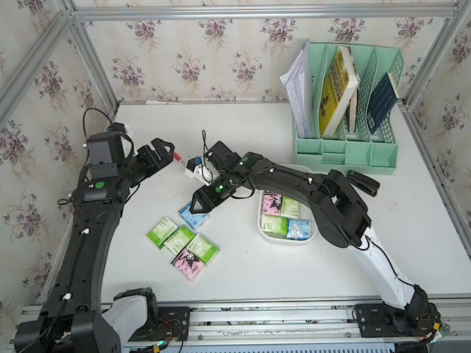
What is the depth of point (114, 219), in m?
0.53
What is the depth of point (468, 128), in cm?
97.2
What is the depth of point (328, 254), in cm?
85.9
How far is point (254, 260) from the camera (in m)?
0.86
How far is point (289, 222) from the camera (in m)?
0.89
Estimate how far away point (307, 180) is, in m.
0.62
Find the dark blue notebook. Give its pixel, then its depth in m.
(379, 107), 1.087 m
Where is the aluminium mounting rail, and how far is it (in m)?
(469, 319), 0.770 m
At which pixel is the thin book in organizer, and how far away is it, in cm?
(353, 111), 105.3 cm
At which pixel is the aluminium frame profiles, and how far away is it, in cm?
(464, 225), 96.3 cm
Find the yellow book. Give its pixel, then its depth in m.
(334, 109), 0.996 m
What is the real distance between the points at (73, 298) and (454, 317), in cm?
85.8
